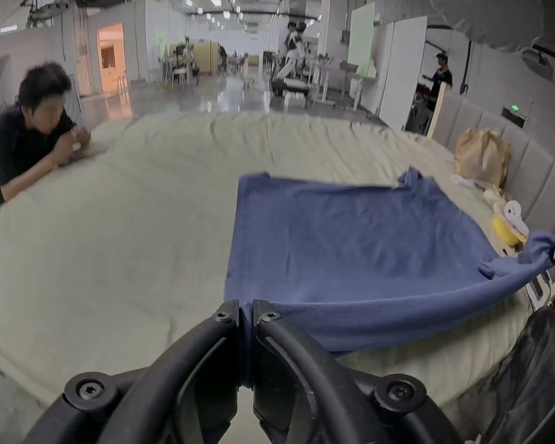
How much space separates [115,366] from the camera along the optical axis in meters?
0.17

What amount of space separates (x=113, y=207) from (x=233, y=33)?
23.502 feet

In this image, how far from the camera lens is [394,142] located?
0.89m

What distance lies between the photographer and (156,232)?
0.33 meters

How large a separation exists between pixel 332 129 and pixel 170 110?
309.5 centimetres

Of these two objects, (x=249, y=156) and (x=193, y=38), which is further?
(x=193, y=38)

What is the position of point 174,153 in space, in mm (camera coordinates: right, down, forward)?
(-292, -197, 552)

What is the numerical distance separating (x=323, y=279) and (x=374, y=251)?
12.5 centimetres

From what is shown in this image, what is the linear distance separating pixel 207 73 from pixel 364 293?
23.614 ft

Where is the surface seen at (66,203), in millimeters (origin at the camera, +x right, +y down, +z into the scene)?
(-489, -36, 338)

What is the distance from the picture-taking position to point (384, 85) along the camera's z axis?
2851 millimetres

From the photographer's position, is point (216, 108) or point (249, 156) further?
point (216, 108)

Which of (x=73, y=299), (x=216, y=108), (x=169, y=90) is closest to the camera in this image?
(x=73, y=299)

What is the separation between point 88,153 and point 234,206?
611 millimetres

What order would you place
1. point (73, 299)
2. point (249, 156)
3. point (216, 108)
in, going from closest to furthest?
1. point (73, 299)
2. point (249, 156)
3. point (216, 108)

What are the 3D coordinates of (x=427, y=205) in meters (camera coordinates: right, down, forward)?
(0.400, -0.035, 0.493)

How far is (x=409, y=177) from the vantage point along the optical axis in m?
0.55

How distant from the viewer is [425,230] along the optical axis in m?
0.43

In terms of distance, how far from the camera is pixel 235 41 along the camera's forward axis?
4.90m

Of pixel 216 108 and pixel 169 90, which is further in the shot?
pixel 169 90

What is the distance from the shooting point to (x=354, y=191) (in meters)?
0.49

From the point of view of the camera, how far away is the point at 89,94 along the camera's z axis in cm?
409.7

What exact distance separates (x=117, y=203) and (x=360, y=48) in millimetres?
4500
